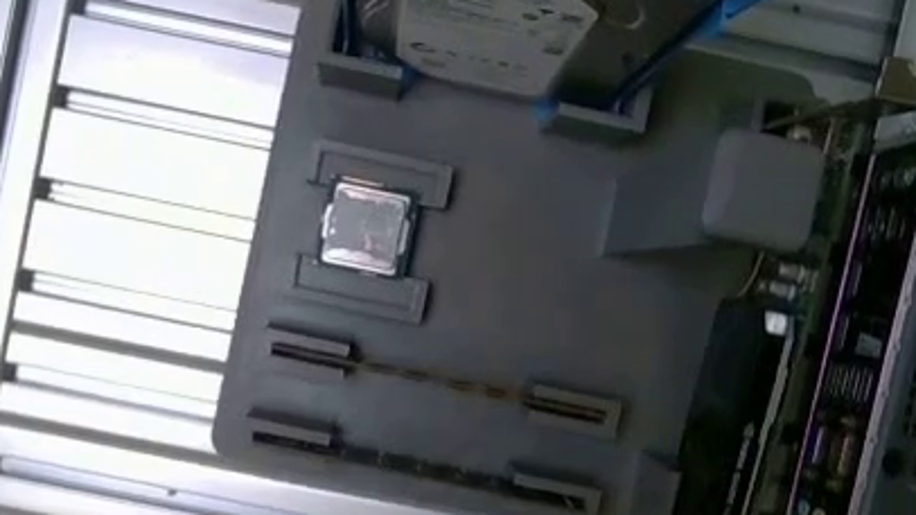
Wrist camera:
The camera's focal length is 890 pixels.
How much is the width of the square silver processor chip at pixel (366, 217) in m? Number only. 0.04
How far away from the viewer does the grey plastic holder tray at pixel (511, 376) sit in m? Number only. 0.37
